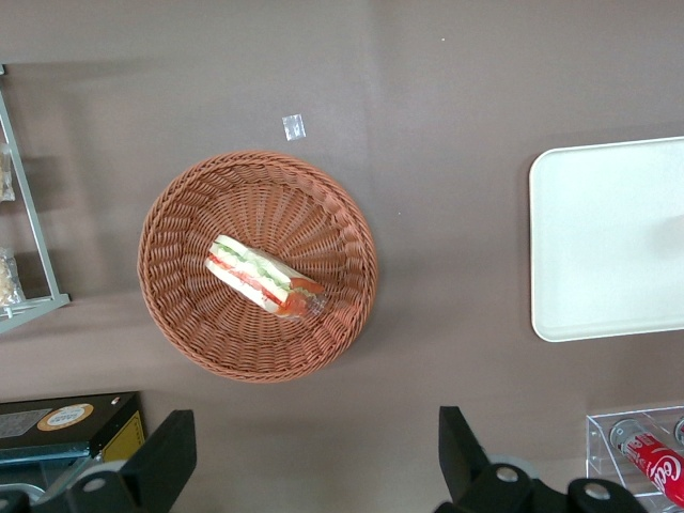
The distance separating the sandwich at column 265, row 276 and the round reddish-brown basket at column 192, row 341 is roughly 16 cm.
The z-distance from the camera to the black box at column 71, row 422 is 52 cm.
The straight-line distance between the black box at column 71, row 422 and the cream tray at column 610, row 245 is 74 cm.
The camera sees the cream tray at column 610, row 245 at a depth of 56 cm.
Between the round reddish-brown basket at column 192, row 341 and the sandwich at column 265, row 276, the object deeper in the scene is the round reddish-brown basket.
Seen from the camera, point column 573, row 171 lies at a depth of 54 cm.
